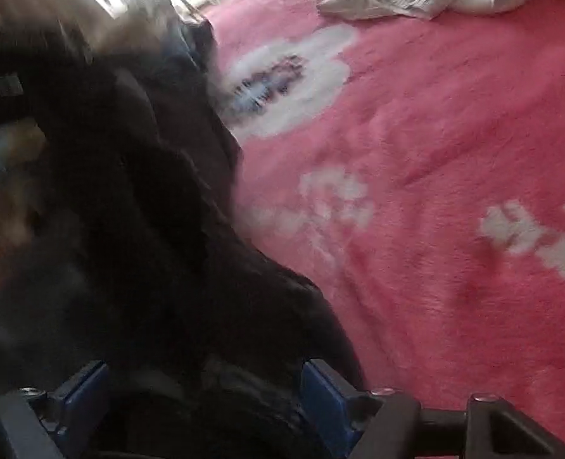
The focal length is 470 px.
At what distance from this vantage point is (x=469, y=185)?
0.254 meters

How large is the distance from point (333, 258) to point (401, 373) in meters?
0.090

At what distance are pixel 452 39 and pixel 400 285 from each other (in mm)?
247

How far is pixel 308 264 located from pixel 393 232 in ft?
0.179

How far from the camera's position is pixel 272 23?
63.5cm

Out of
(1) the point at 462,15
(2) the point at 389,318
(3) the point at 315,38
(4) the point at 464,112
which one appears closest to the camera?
(2) the point at 389,318

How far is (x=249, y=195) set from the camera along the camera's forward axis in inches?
14.37

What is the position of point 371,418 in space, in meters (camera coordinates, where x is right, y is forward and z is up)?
(0.017, 0.083, -0.035)

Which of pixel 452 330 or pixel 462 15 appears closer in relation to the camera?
pixel 452 330

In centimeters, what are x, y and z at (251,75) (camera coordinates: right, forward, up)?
(-3.3, 54.1, 18.3)

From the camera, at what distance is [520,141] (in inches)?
9.97

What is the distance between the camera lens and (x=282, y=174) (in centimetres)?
36.1

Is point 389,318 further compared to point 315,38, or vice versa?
point 315,38

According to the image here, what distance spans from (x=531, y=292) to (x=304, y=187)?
0.182m

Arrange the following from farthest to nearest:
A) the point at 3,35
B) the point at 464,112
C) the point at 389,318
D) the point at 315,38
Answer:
the point at 315,38, the point at 464,112, the point at 389,318, the point at 3,35

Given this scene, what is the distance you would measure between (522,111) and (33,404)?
0.298 metres

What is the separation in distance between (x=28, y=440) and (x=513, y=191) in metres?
0.243

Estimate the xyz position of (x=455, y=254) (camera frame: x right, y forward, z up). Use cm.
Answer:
(8.8, 22.8, -1.2)

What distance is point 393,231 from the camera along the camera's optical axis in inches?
10.30

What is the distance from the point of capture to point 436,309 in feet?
0.699

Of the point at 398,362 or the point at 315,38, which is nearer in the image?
the point at 398,362

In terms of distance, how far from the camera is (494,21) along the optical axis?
0.351 m

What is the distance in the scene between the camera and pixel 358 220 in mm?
283
